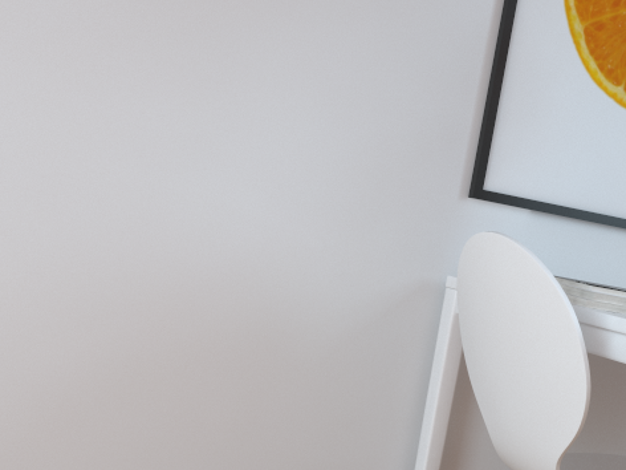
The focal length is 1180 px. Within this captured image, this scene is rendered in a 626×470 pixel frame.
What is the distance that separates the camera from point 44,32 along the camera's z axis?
2.02 meters

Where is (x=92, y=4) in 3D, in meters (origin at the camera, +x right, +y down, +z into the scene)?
(-0.39, -0.40, 2.04)

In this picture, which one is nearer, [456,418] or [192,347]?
[192,347]

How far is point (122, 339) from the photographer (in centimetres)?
212

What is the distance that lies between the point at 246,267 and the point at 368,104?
15.7 inches

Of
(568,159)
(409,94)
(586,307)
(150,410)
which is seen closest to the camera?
(586,307)

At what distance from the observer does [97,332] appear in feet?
6.90

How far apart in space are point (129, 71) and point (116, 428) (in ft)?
2.11

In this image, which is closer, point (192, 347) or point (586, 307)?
point (586, 307)

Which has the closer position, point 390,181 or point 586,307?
point 586,307

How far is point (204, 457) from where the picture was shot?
2210 mm

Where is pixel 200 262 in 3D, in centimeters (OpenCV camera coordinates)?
(-21, 5, 217)

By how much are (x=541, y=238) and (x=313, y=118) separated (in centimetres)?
58

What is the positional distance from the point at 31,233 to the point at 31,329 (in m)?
0.17

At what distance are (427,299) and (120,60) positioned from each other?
78 cm

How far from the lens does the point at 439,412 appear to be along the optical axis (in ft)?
7.65

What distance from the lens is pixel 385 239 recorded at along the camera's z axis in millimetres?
2324

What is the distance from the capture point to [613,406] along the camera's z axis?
2594 millimetres

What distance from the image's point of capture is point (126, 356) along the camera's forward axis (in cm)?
213

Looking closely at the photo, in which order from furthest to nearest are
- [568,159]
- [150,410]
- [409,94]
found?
[568,159] → [409,94] → [150,410]

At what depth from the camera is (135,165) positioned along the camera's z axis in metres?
2.10

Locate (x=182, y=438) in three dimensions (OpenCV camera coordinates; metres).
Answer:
(-0.24, 0.38, 2.19)

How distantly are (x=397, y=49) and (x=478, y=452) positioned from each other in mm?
848
